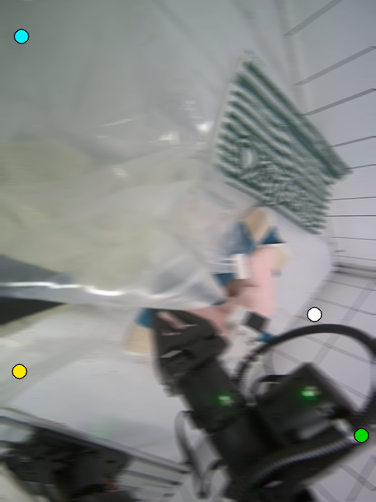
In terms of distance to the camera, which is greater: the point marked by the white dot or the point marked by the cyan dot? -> point marked by the white dot
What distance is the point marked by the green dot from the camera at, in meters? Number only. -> 0.110
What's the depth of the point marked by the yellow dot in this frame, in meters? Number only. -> 0.256
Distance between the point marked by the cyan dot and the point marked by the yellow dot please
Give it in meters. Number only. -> 0.362
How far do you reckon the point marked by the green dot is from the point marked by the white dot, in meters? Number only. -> 0.568
